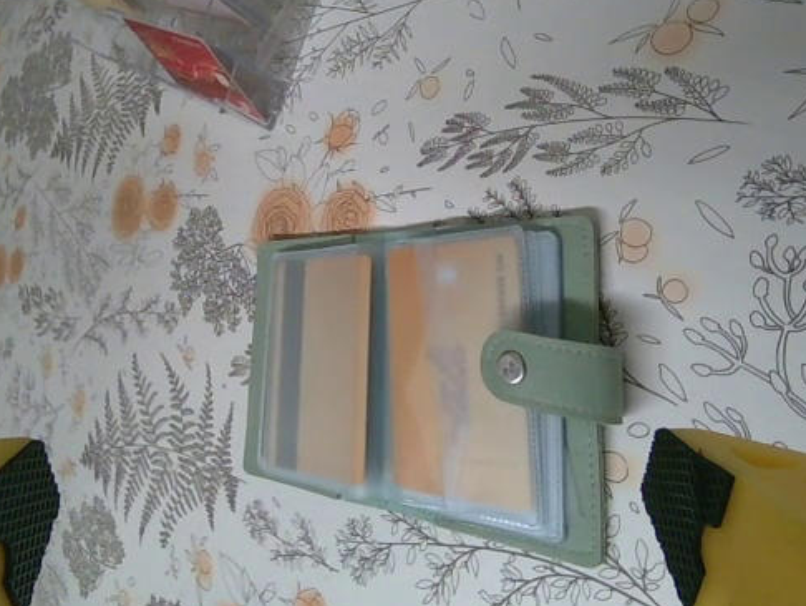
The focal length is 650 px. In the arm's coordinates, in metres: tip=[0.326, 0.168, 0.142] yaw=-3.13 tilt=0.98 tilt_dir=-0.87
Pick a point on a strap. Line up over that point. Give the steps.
Strap: pixel (559, 376)
Spot straight below the gripper: (654, 418)
Gap right in the picture ≈ -0.018 m
Gap up in the picture ≈ 0.013 m
Picture right, in the arm's axes = (cos(yaw), sin(yaw)) = (cos(-3.13), sin(-3.13)) = (-1.000, -0.012)
Picture up, in the arm's axes = (-sin(yaw), cos(yaw)) = (0.012, -1.000)
Move = gap right * picture right + gap up * picture up = -0.018 * (-1.000, -0.012) + 0.013 * (0.012, -1.000) = (0.018, -0.013) m
Goal = tip + move = (0.326, 0.168) + (0.018, -0.013) = (0.344, 0.155) m
Distance to move = sqrt(0.018^2 + (-0.013)^2) = 0.022 m
Lined up before moving (within 0.02 m)? 0.022 >= 0.02, so no
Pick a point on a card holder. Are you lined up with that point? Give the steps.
Card holder: pixel (390, 400)
Spot straight below the gripper: (654, 418)
Gap right in the picture ≈ -0.088 m
Gap up in the picture ≈ 0.006 m
Picture right, in the arm's axes = (cos(yaw), sin(yaw)) = (cos(-3.13), sin(-3.13)) = (-1.000, -0.012)
Picture up, in the arm's axes = (-sin(yaw), cos(yaw)) = (0.012, -1.000)
Move = gap right * picture right + gap up * picture up = -0.088 * (-1.000, -0.012) + 0.006 * (0.012, -1.000) = (0.088, -0.005) m
Goal = tip + move = (0.326, 0.168) + (0.088, -0.005) = (0.414, 0.163) m
Distance to move = sqrt(0.088^2 + (-0.005)^2) = 0.088 m
Lined up (within 0.02 m)? 0.088 >= 0.02, so no
